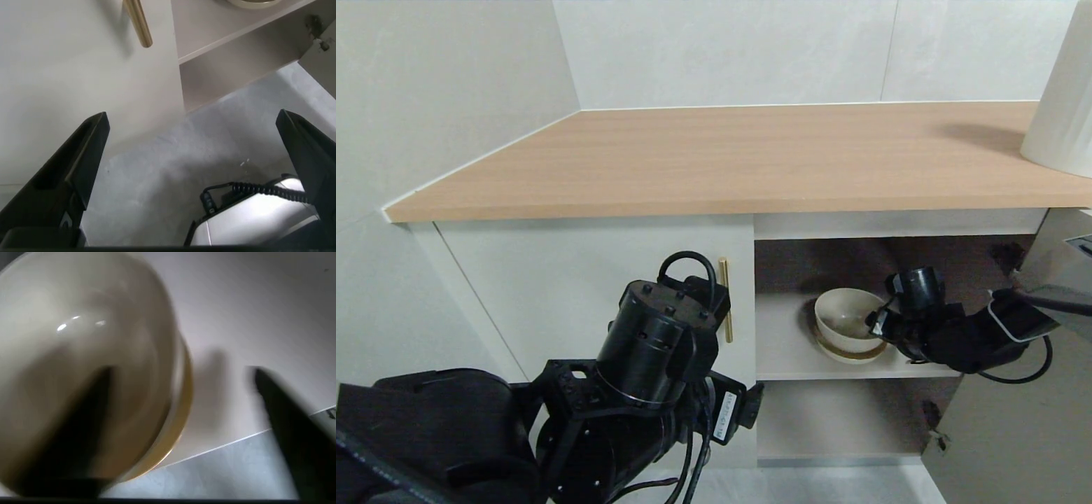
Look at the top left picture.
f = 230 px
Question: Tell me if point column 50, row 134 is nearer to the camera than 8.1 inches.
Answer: No

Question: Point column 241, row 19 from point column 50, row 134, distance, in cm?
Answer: 33.6 centimetres

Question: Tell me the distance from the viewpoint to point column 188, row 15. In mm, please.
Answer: 375 millimetres

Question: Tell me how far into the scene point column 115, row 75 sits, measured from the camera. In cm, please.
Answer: 25.3 centimetres

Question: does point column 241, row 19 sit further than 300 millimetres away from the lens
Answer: Yes

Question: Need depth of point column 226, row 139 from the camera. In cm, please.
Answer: 70.6 centimetres

